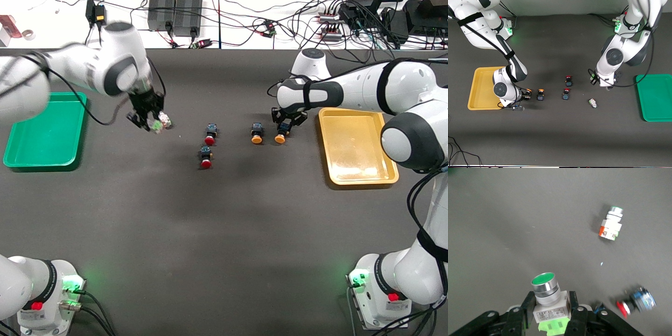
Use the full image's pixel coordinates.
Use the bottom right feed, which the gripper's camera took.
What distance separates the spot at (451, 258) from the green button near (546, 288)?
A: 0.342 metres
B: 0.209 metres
A
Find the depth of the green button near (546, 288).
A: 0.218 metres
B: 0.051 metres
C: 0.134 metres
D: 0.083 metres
C
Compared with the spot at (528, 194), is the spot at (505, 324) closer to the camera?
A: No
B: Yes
B
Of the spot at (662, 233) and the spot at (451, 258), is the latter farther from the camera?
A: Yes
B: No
A
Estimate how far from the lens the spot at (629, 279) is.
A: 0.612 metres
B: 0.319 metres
B
